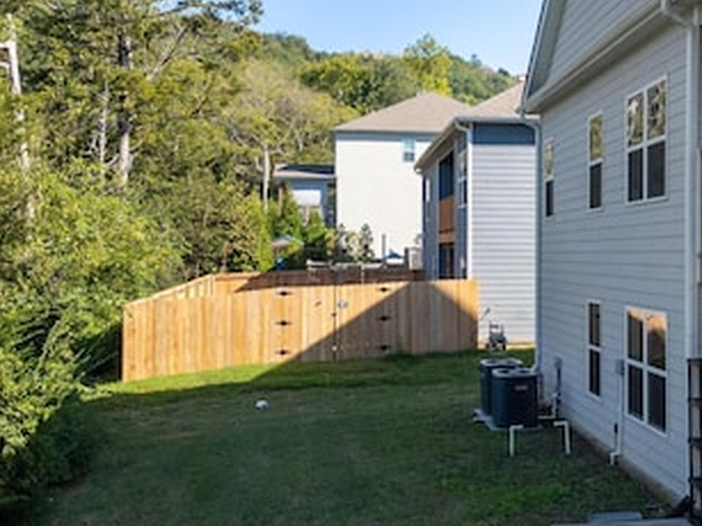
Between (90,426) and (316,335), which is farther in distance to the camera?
(316,335)

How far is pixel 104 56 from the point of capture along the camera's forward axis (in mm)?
31180

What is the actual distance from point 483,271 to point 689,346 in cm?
1381

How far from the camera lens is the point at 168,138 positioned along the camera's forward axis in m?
32.6

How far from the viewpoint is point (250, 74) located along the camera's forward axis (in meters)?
57.4

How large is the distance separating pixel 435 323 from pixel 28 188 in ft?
31.2

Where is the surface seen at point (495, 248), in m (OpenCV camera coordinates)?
(3.75, -0.39, 22.13)

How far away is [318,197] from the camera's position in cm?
5289

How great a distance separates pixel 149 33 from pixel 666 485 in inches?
1034

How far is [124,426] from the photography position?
15.1 meters

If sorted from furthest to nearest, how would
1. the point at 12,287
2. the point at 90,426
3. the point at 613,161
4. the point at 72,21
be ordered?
the point at 72,21
the point at 12,287
the point at 90,426
the point at 613,161

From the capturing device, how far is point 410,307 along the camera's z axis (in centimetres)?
2145

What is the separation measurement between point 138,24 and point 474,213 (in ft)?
48.7

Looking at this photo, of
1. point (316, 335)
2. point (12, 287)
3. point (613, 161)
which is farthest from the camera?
point (316, 335)

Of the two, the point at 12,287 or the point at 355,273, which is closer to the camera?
the point at 12,287

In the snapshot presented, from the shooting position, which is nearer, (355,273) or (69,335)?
(69,335)

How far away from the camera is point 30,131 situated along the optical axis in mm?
20107

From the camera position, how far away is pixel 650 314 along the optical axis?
9.67m

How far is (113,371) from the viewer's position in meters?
20.8

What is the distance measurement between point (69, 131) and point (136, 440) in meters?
18.5

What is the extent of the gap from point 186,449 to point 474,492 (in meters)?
5.07

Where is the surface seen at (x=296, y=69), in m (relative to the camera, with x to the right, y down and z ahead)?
(-4.12, -15.26, 69.86)

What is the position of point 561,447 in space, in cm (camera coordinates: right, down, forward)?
(296, 260, 1182)
